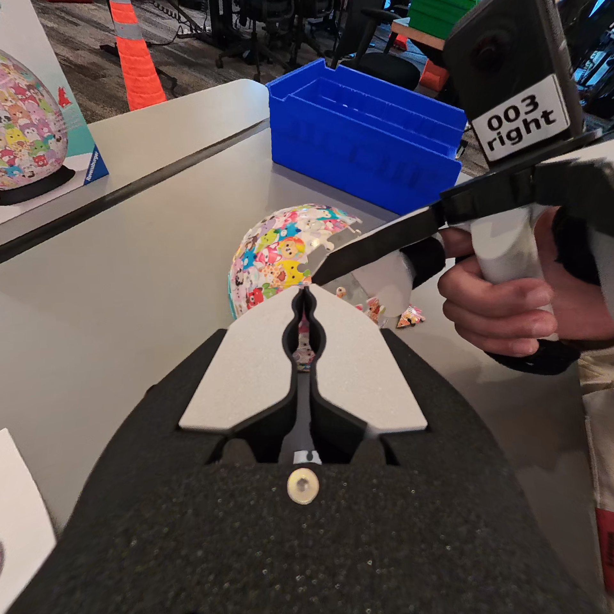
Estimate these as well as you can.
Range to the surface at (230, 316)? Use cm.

26.3

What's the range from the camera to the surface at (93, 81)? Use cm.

182.6

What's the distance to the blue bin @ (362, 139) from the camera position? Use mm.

347

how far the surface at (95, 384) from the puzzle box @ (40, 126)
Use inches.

10.8

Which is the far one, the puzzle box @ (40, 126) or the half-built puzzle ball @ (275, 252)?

puzzle box

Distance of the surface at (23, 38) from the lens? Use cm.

22.8

